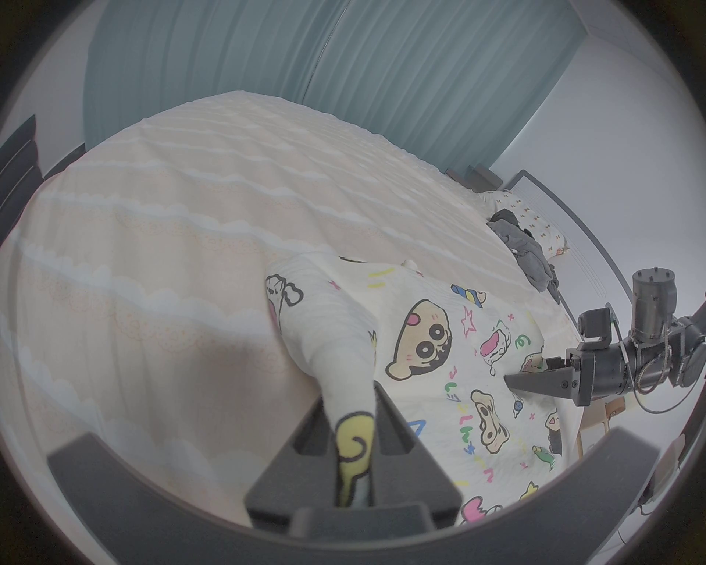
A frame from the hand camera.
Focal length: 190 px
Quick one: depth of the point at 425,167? Roughly 841mm.
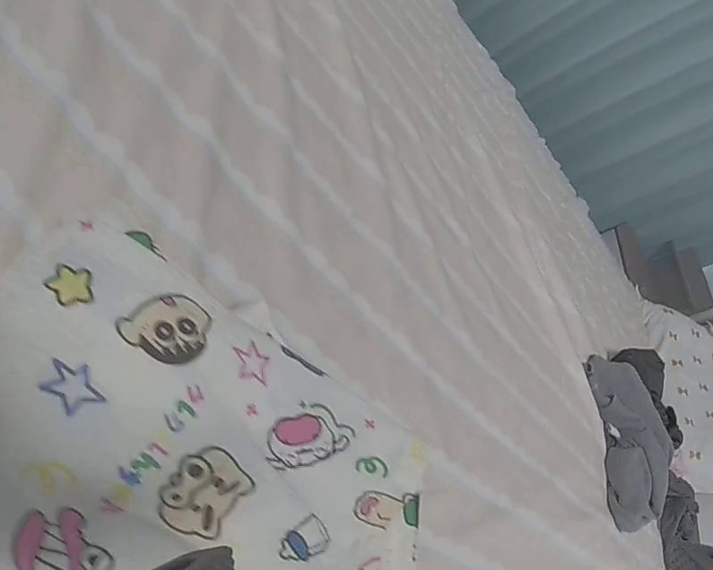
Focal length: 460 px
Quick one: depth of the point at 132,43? Roughly 338mm.
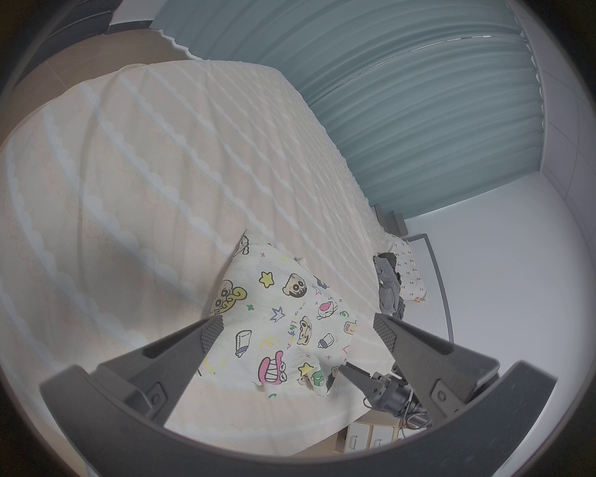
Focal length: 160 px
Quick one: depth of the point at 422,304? Roughly 1176mm.
